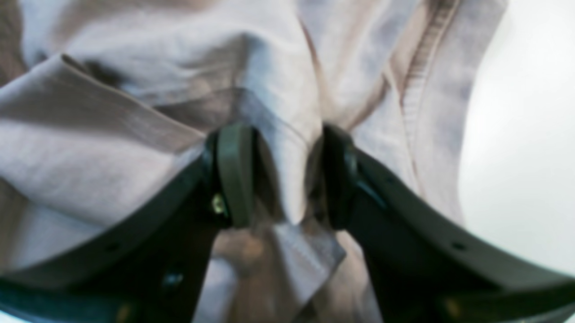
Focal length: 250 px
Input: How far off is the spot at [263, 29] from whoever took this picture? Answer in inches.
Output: 3.9 inches.
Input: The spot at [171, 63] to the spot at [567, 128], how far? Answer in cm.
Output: The distance is about 18.0 centimetres.
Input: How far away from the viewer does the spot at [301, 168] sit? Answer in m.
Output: The depth is 0.097 metres.
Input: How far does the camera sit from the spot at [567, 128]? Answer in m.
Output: Approximately 0.112 metres.
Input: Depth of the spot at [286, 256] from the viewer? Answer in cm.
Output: I'd say 10.3 centimetres.
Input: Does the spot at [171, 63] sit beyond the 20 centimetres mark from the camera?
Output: No
